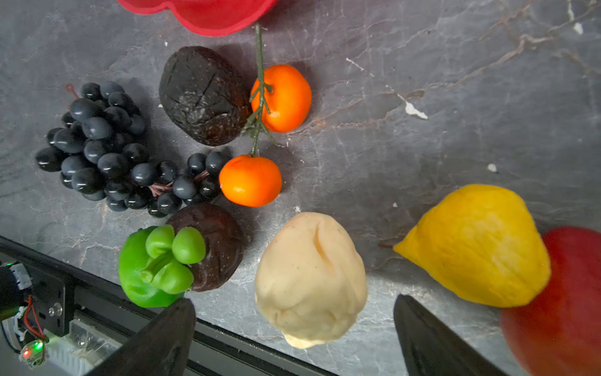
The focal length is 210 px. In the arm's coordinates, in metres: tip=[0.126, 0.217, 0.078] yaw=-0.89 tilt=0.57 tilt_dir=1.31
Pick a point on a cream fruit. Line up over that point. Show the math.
Cream fruit: at (310, 279)
Spot straight below the gripper: (296, 299)
Offset right in the picture ≈ 0.006 m
Offset up in the picture ≈ 0.009 m
Picture right, in the arm's axes = (cos(yaw), sin(yaw)) = (cos(-0.89), sin(-0.89)) = (0.629, -0.777)
Picture up, in the arm's axes = (-sin(yaw), cos(yaw)) = (0.777, 0.629)
Move = offset right × picture right + offset up × picture up = 0.006 × (0.629, -0.777) + 0.009 × (0.777, 0.629) = (0.011, 0.001) m
Goal = tip + move = (0.126, 0.217) + (0.011, 0.001) = (0.137, 0.218) m
Length of the move = √(0.011² + 0.001²) = 0.011 m
Lined up to begin with (within 0.02 m)? 0.011 < 0.02, so yes
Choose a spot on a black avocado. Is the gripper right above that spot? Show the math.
Black avocado: at (205, 94)
Spot straight below the gripper: (296, 299)
Offset right in the picture ≈ -0.061 m
Offset up in the picture ≈ 0.104 m
Picture right, in the arm's axes = (cos(yaw), sin(yaw)) = (cos(-0.89), sin(-0.89)) = (0.629, -0.777)
Picture up, in the arm's axes = (-sin(yaw), cos(yaw)) = (0.777, 0.629)
Move = offset right × picture right + offset up × picture up = -0.061 × (0.629, -0.777) + 0.104 × (0.777, 0.629) = (0.042, 0.113) m
Goal = tip + move = (0.126, 0.217) + (0.042, 0.113) = (0.168, 0.330) m
Length of the move = √(0.042² + 0.113²) = 0.121 m
Lined up (within 0.02 m)? 0.121 ≥ 0.02, so no
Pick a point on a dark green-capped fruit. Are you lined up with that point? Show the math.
Dark green-capped fruit: at (214, 248)
Spot straight below the gripper: (296, 299)
Offset right in the picture ≈ -0.065 m
Offset up in the picture ≈ 0.012 m
Picture right, in the arm's axes = (cos(yaw), sin(yaw)) = (cos(-0.89), sin(-0.89)) = (0.629, -0.777)
Picture up, in the arm's axes = (-sin(yaw), cos(yaw)) = (0.777, 0.629)
Move = offset right × picture right + offset up × picture up = -0.065 × (0.629, -0.777) + 0.012 × (0.777, 0.629) = (-0.032, 0.058) m
Goal = tip + move = (0.126, 0.217) + (-0.032, 0.058) = (0.094, 0.275) m
Length of the move = √((-0.032)² + 0.058²) = 0.066 m
Lined up (within 0.02 m)? 0.066 ≥ 0.02, so no
